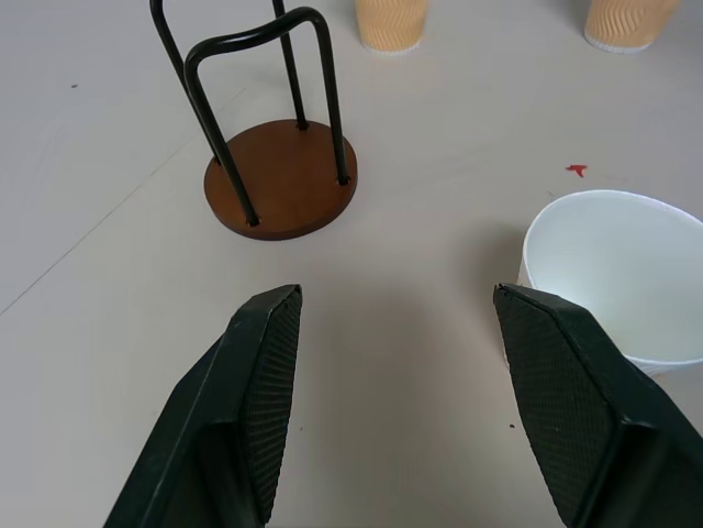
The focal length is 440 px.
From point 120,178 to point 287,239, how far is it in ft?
0.47

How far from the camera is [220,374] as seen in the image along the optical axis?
0.07 meters

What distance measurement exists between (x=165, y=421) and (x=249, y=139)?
28.2cm

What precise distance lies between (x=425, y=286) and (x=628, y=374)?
7.08 inches

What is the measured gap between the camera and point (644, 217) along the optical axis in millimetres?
177

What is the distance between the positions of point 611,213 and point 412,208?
11.9 cm

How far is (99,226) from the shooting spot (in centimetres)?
29.3

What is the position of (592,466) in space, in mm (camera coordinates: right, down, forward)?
(36, 30, 63)

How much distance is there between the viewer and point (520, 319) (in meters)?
0.09

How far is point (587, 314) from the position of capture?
0.08 meters

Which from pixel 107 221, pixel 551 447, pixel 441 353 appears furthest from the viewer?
pixel 107 221

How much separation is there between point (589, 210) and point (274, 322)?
0.526ft

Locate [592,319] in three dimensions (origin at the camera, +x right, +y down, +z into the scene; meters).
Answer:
(0.042, 0.009, 0.074)

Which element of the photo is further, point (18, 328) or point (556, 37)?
point (556, 37)

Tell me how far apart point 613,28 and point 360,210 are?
0.26 m

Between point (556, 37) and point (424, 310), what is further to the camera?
point (556, 37)

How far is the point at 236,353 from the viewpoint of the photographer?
6.9cm

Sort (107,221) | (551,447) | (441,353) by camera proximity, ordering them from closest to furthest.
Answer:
(551,447)
(441,353)
(107,221)

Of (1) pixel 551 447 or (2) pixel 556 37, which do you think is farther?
(2) pixel 556 37

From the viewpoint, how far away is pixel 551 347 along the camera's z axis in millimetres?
74

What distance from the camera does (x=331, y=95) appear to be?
9.09 inches

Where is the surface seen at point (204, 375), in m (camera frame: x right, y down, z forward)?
(-0.023, 0.017, 0.067)

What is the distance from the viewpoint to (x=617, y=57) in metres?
0.34
